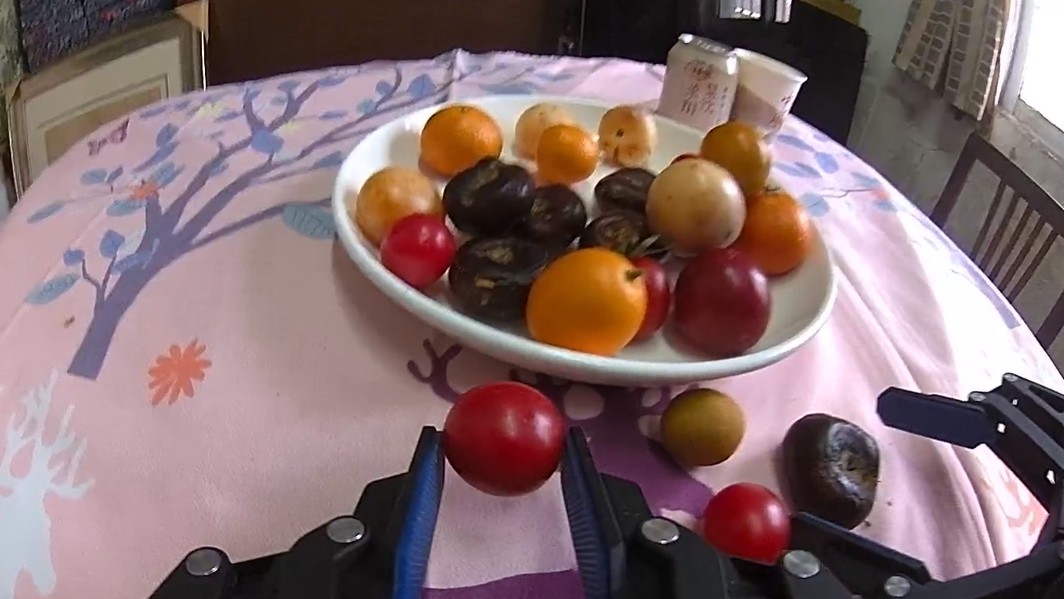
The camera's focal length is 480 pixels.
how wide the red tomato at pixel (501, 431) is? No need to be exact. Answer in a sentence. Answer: Measured across, the red tomato at pixel (501, 431) comes to 0.03 m.
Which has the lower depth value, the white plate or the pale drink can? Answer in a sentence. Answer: Of the white plate and the pale drink can, the one in front from the camera's view is the white plate.
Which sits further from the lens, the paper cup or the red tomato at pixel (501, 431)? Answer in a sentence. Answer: Comparing the red tomato at pixel (501, 431) with the paper cup, the object at greater depth is the paper cup.
